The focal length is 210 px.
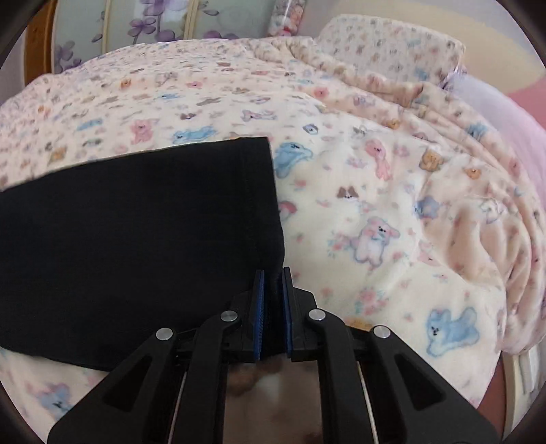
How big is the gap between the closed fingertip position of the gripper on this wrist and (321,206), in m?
0.062

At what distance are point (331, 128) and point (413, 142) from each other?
10.3 cm

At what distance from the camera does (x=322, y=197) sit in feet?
0.505

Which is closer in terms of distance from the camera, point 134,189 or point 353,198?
point 134,189

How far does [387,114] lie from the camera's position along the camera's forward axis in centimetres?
27.2

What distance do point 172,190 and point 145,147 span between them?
89 millimetres

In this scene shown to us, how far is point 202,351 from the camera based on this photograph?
0.053 m

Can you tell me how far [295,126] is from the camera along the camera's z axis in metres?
0.212

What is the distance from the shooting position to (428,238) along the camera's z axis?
14.9 cm

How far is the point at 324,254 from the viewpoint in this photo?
4.92 inches

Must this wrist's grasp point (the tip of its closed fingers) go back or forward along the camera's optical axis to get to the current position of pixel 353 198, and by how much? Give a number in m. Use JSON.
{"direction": "forward", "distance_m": 0.030}

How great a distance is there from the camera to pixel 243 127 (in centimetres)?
20.1

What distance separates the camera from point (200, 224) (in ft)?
0.383

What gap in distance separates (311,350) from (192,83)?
0.399 metres

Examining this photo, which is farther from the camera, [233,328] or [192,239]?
[192,239]

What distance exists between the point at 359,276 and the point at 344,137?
0.554 ft

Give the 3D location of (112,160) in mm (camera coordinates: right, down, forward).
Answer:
(-127, -49, 124)

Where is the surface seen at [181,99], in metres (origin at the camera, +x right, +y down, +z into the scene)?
(-0.132, -0.177, 0.243)

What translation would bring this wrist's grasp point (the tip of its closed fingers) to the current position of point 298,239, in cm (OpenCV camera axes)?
(1.5, -2.6, 0.2)

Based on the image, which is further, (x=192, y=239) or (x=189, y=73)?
(x=189, y=73)

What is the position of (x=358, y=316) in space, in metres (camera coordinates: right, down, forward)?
(0.046, 0.050, 0.098)

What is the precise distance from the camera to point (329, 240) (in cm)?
13.1

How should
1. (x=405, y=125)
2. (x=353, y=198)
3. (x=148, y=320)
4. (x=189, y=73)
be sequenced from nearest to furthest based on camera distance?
(x=148, y=320), (x=353, y=198), (x=405, y=125), (x=189, y=73)

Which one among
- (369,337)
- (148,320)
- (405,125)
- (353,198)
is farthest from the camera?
(405,125)

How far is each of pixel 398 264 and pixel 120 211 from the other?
0.182 m

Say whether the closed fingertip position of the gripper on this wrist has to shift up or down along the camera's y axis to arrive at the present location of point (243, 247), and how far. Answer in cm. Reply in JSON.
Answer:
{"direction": "up", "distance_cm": 2.2}

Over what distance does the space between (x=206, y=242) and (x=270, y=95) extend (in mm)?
254
